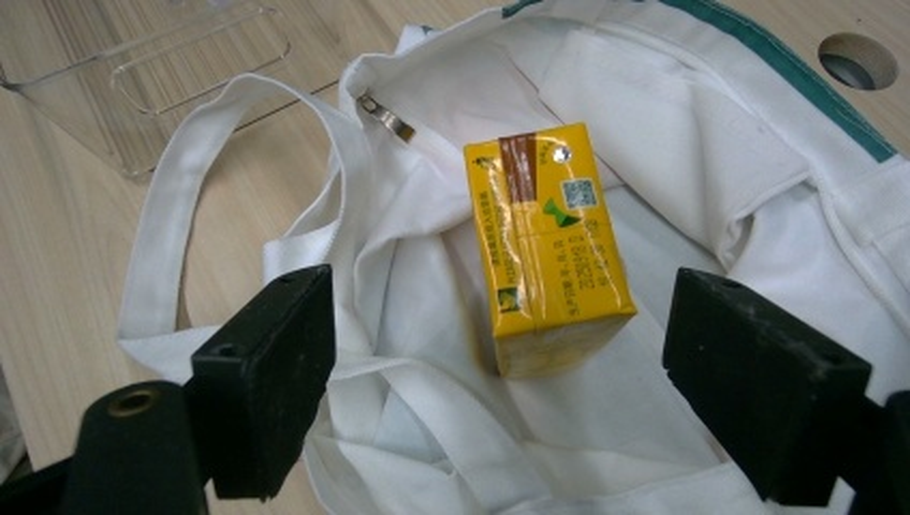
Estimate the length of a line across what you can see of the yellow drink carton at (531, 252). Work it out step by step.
True size ≈ 3.9 cm
Edges: (483, 263), (615, 236)
Size in the image = √((615 - 483)² + (263 - 236)²) = 135 px
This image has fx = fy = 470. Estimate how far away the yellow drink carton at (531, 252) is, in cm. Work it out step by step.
Distance from the camera = focal length × true size / size in the image = 470 × 3.9 / 135 = 13.6 cm
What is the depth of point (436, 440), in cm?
19.4
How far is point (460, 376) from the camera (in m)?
0.201
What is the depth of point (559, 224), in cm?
13.6
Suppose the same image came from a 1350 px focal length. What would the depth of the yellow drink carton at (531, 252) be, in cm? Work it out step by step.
Distance from the camera = focal length × true size / size in the image = 1350 × 3.9 / 135 = 39.0 cm
